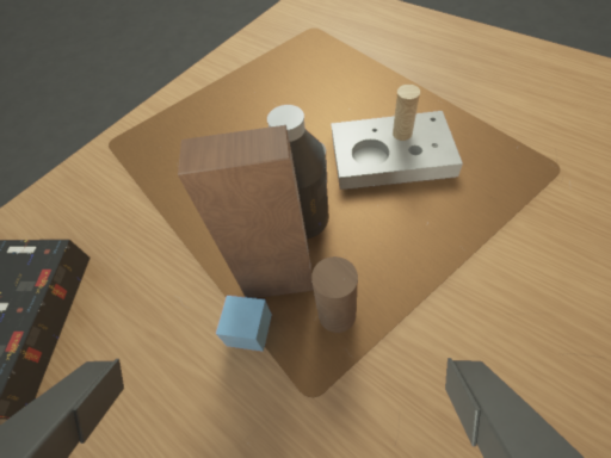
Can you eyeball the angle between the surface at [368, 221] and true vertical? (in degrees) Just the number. 90
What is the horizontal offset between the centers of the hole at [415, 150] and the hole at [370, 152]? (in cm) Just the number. 5.1
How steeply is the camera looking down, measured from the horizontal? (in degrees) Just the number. 56
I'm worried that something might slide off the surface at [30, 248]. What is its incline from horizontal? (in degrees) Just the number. 0
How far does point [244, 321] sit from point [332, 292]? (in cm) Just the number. 9.0
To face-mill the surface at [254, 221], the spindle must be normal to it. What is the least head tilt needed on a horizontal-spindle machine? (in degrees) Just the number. 0
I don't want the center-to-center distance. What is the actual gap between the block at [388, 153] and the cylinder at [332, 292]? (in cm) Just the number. 13.4
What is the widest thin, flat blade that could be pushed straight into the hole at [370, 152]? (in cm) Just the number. 4.4
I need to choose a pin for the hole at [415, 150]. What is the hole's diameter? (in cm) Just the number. 1.6
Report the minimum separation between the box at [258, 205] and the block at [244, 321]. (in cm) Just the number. 1.2
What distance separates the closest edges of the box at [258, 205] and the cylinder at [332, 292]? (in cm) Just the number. 1.5
